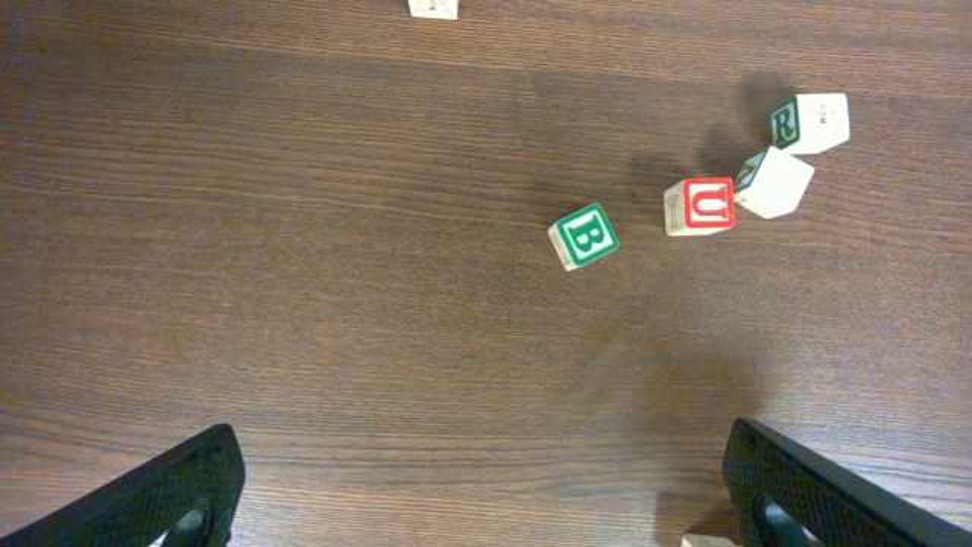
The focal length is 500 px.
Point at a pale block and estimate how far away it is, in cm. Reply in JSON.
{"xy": [811, 119], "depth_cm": 29.9}
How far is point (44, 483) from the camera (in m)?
0.305
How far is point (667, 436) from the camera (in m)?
0.315
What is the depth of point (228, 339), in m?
0.313
